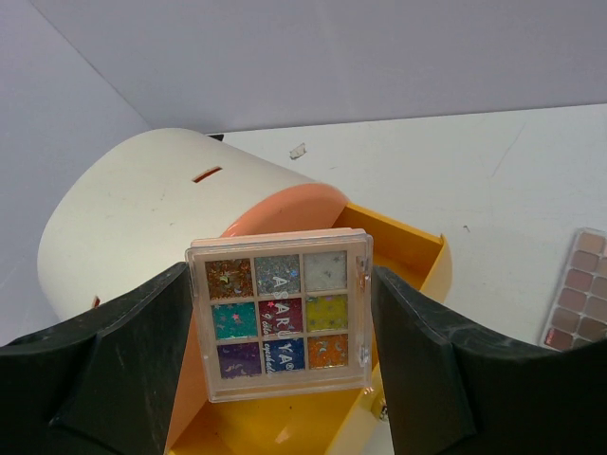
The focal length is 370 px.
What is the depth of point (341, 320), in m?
0.147
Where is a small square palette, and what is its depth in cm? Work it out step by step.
Position in the image: (283, 313)
Endpoints: (196, 321), (369, 307)
Apparent size = √((369 - 196)² + (321 - 307)²) = 174 px
Physical size ≈ 6.8 cm
Distance from the camera = focal length · physical size / apparent size = 370 · 6.8 / 174 = 14.5 cm
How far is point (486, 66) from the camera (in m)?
0.422
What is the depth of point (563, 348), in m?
0.329
